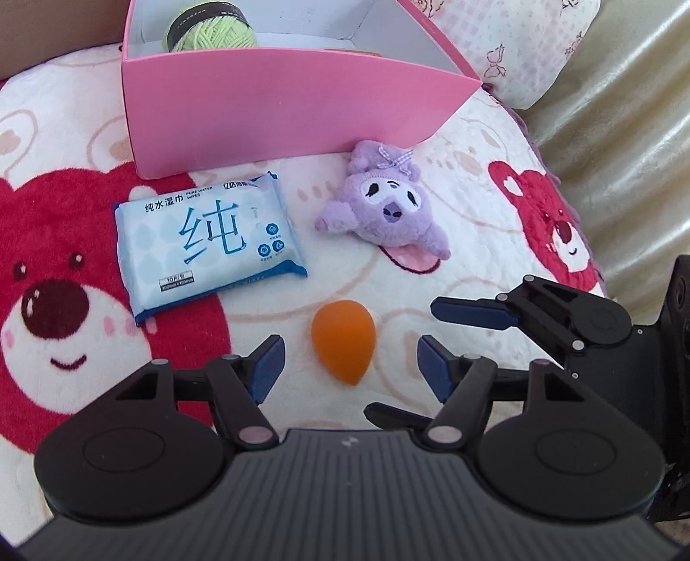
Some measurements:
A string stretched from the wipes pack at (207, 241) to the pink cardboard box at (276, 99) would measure 4.0 in.
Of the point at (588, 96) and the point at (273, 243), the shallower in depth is the point at (273, 243).
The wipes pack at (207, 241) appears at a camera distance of 7.4 in.
